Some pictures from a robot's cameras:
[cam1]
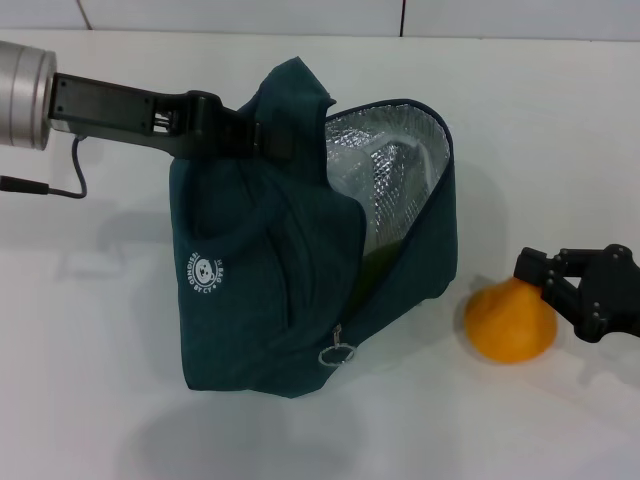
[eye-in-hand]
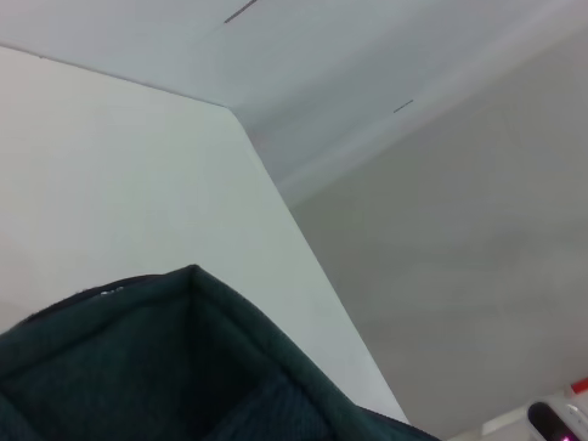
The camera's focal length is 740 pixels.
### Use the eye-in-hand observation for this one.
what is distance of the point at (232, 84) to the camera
82.8 centimeters

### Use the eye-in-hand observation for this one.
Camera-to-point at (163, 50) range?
66.9 centimeters

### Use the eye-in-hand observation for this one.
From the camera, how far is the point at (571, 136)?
144.2 centimeters

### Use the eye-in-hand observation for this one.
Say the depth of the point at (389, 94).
117.7 centimeters

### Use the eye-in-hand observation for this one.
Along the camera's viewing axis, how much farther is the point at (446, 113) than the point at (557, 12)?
29.4 centimeters

